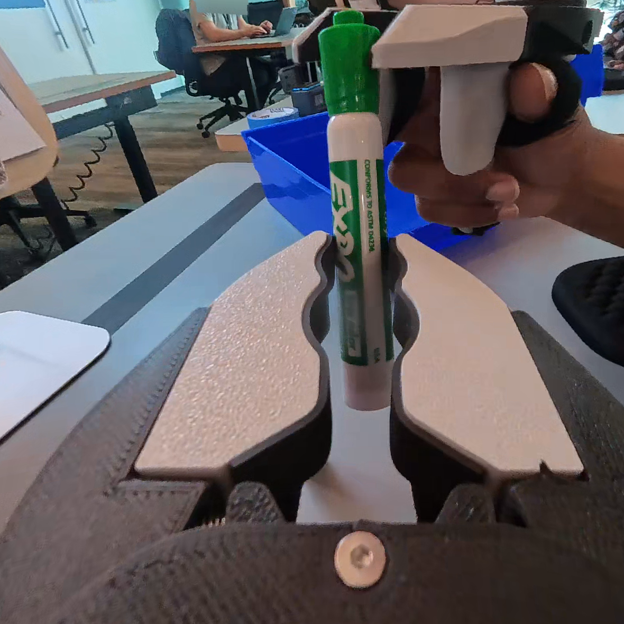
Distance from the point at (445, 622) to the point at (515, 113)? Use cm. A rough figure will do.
It's about 15 cm.
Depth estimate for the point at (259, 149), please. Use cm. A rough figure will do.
52 cm, roughly.
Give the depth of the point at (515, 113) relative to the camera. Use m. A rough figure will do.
Approximately 0.14 m.
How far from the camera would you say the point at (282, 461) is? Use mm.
The depth is 72 mm.
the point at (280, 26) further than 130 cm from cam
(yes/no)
yes
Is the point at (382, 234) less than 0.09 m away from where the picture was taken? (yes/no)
no
